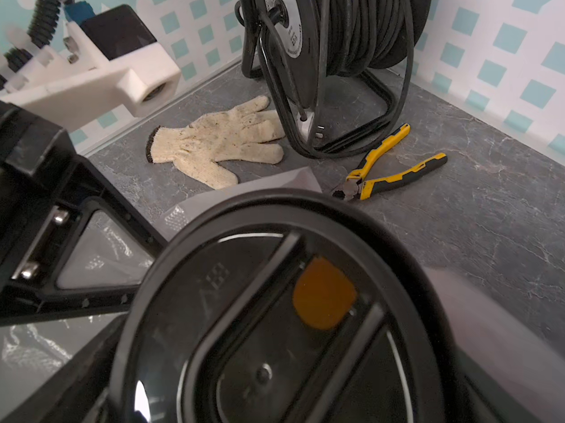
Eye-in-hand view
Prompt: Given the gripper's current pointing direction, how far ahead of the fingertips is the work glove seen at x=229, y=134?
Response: 37.9cm

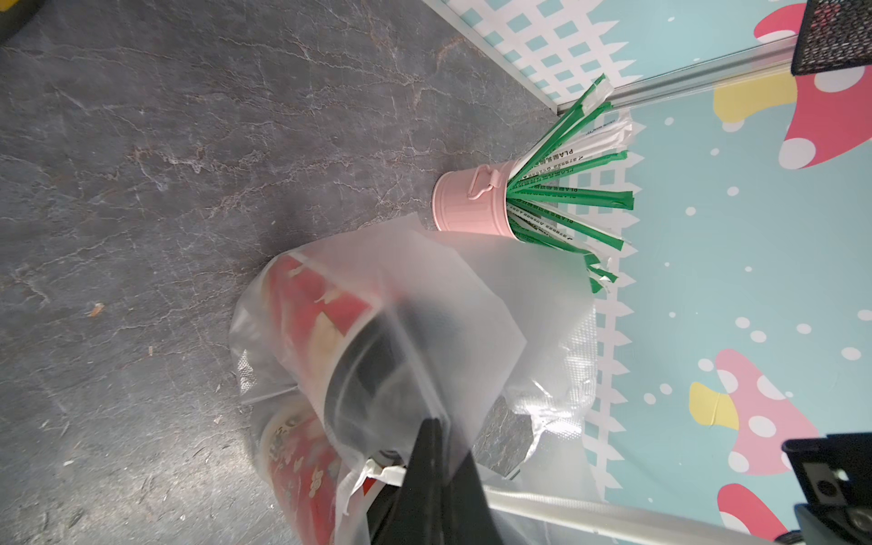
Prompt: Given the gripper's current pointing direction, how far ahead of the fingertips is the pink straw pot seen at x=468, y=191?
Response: 29.7cm

